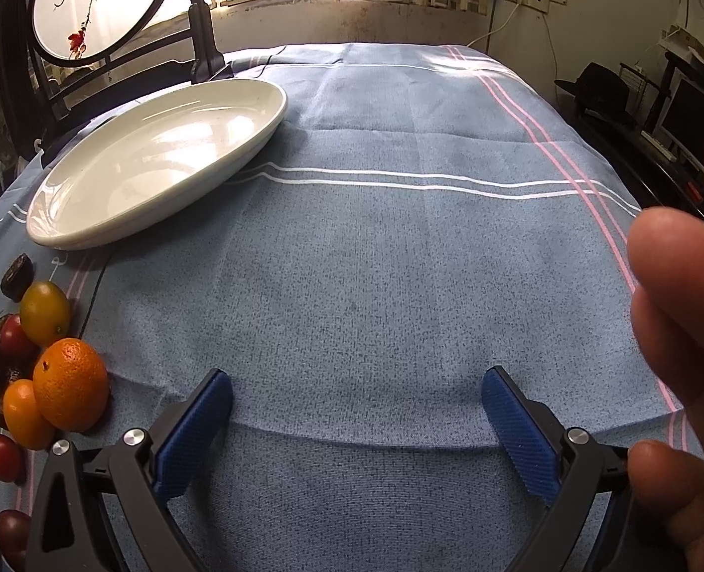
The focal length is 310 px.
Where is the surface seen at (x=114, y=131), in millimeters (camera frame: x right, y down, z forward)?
(-268, -173, 234)

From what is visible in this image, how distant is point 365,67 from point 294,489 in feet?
1.490

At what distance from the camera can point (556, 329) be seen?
11.7 cm

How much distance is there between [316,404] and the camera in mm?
105

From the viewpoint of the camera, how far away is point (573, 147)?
19.3 cm

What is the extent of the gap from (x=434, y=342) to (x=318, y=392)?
0.050m

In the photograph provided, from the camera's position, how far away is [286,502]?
0.084 meters

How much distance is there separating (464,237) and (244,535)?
16.7 cm

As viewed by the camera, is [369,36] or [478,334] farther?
[369,36]

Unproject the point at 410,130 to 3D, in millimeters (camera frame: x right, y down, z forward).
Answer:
(48, -127, 225)

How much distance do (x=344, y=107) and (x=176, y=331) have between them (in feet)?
0.800

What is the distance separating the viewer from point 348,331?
0.123m

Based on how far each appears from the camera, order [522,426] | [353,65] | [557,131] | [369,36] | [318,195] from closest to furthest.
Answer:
[522,426], [318,195], [557,131], [353,65], [369,36]

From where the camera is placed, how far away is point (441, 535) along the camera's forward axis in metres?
0.074

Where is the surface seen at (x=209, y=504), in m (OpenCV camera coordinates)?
(-0.051, 0.078, 0.080)

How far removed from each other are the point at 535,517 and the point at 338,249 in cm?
14.7

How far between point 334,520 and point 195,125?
32.4 cm

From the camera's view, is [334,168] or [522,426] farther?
[334,168]

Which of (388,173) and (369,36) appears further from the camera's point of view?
(369,36)

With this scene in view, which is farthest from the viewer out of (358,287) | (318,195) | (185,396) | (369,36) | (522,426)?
(369,36)

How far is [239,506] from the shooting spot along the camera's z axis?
81 mm

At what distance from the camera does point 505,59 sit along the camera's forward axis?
2.453ft

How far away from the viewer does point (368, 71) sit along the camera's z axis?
1.095ft
